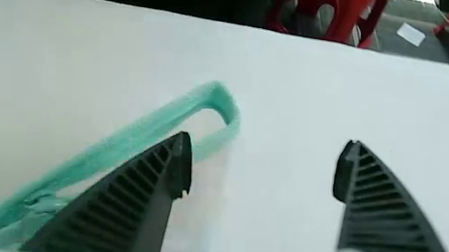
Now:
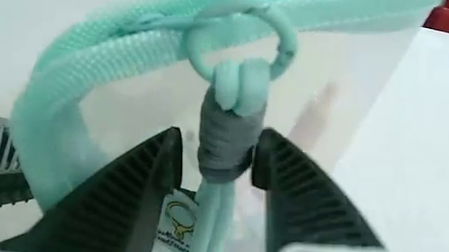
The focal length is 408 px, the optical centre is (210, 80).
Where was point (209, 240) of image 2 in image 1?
out of view
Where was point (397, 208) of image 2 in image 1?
[280, 189]
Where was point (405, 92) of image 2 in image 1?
[289, 90]
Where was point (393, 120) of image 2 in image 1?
[279, 116]
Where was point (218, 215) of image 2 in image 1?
hidden
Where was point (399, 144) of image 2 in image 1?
[283, 136]
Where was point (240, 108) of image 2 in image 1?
hidden
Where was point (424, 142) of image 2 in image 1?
[302, 131]
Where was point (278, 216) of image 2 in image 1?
on the gripper
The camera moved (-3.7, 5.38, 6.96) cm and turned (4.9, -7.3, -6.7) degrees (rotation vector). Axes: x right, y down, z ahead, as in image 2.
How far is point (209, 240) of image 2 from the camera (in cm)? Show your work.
Same point in image 1: out of view, so can't triangulate
Depth: about 14.4 cm
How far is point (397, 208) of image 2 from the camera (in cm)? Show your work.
Same point in image 1: (280, 189)
Lens distortion: small
With the camera's turn undone = (280, 189) rotated by (-4.9, 7.3, 6.7) degrees = (321, 242)
Disparity in x = 321 - 397 = -76 px
Pixels from centre = 321 - 210 = 111 px
Depth = (focal length * move right - pixels from centre * move ahead) / disparity = (408 * (-3.7) - 111 * 6.96) / (-76) = (-1509.6 - 772.56) / (-76) = -2282.16 / (-76) = 30.0 cm
